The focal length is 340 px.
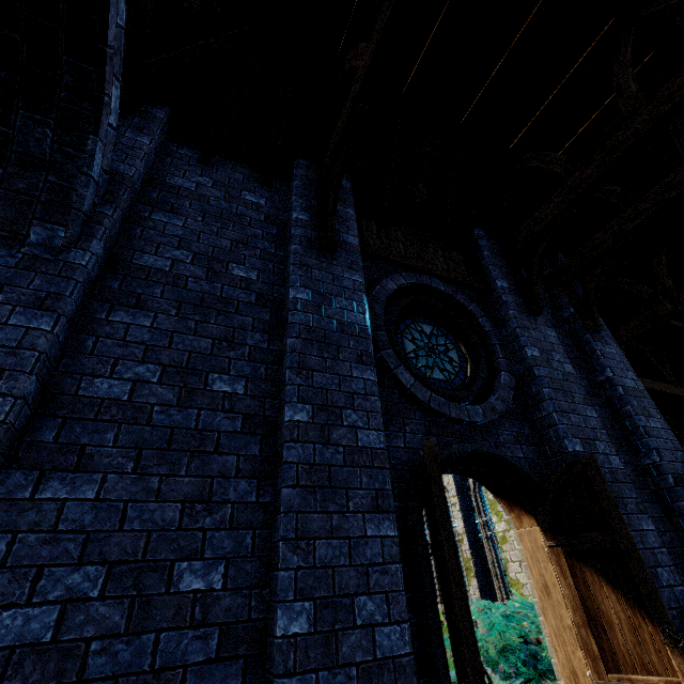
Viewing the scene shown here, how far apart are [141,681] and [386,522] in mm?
1889

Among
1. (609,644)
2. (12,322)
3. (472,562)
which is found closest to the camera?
(12,322)

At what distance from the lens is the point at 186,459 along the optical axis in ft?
9.31

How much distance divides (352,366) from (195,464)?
177 centimetres

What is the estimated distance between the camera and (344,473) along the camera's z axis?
3.02 metres

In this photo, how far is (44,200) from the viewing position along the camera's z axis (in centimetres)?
306

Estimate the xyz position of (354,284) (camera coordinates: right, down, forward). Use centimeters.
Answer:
(16, -75, 449)

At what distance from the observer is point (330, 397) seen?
3.40 metres

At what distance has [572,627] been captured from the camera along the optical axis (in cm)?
363

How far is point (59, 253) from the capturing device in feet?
9.98

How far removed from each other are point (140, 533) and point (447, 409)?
339 cm

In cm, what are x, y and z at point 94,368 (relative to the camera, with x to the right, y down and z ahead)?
(-212, 22, 293)

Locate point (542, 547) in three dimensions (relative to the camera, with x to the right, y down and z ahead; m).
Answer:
(2.39, 2.45, 4.07)

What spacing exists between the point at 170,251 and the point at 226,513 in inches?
113

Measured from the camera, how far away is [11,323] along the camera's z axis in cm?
259

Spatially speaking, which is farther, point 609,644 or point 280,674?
point 609,644

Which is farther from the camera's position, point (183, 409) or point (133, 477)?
point (183, 409)

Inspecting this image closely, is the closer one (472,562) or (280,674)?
(280,674)

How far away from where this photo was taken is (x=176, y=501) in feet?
8.70

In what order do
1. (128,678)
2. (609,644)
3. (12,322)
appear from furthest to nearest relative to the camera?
(609,644) → (12,322) → (128,678)

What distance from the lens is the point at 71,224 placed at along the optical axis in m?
3.12

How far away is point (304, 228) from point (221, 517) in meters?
3.60

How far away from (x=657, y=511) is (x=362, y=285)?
5403mm
